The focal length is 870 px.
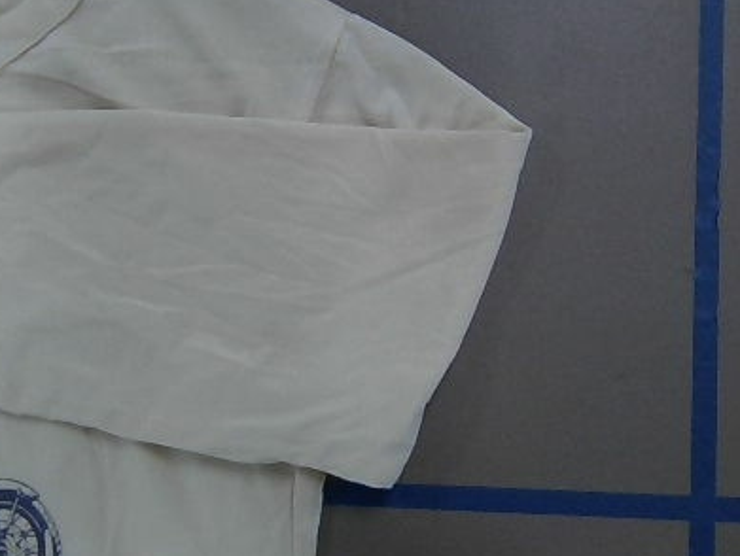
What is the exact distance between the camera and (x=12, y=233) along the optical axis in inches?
14.56

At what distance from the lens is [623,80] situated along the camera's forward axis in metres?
0.365

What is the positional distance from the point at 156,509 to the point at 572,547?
169 mm

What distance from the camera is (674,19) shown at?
0.366m

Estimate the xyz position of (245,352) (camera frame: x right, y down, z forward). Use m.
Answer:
(-0.051, 0.031, 0.359)

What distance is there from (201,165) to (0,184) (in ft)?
0.283

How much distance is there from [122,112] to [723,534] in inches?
11.92

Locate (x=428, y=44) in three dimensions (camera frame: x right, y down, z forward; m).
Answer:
(0.025, -0.099, 0.370)

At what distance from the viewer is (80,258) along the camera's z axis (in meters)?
0.367

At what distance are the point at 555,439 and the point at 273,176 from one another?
0.521ft

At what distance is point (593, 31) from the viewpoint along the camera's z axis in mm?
367

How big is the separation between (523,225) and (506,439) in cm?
8.8

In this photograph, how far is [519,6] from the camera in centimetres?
36.9

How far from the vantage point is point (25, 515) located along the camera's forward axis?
0.358 m

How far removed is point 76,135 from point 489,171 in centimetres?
17.5

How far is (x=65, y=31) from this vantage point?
0.376 meters

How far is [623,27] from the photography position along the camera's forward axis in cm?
36.6

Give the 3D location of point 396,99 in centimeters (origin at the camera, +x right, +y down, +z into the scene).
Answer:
(1.1, -7.5, 36.7)
